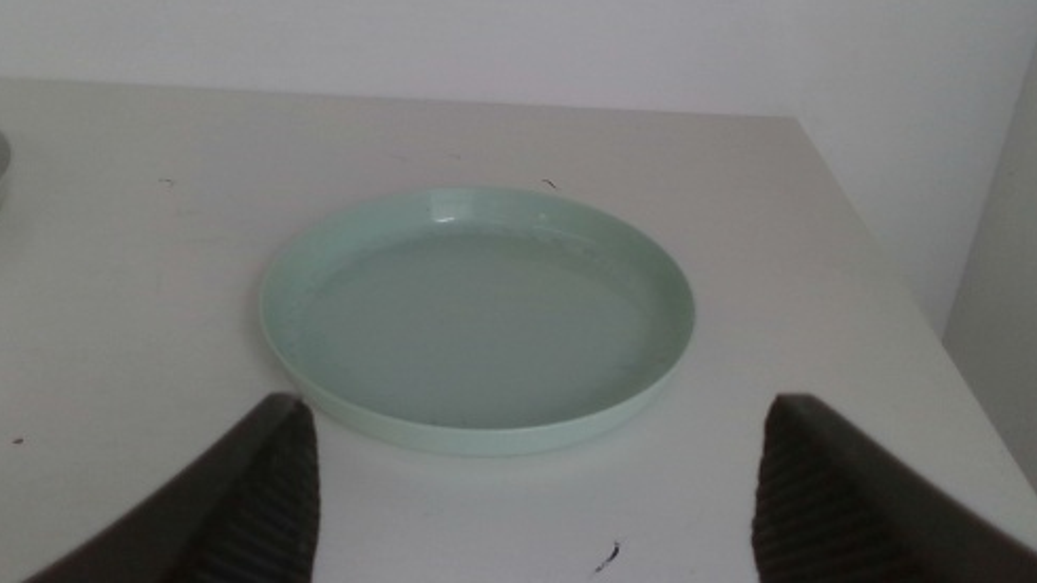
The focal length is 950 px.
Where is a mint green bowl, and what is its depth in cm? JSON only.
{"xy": [478, 311], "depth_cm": 42.8}
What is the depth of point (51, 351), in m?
0.393
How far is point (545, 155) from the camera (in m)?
0.585
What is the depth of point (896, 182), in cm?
68.3
